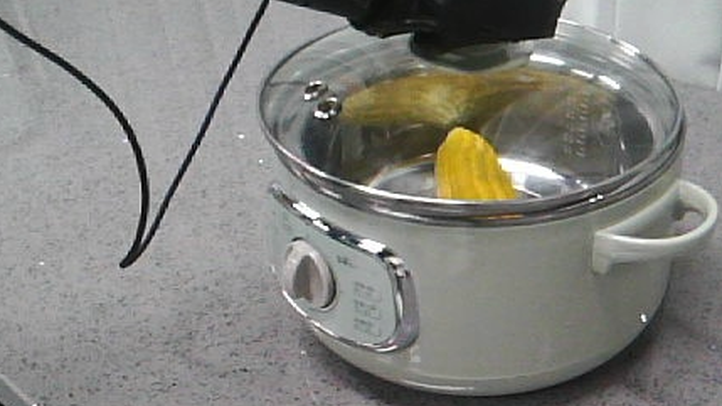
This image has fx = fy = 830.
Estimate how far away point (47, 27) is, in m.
0.95
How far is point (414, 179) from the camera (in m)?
0.56
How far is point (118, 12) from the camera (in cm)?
98.4
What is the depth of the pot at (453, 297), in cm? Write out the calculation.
True size: about 23.1 cm
Edge pixels: (274, 217), (715, 201)
Size in the image = sqrt((715 - 274)^2 + (217 - 201)^2) = 441 px
Depth = focal length * true size / size in the image = 830 * 23.1 / 441 = 43.5 cm
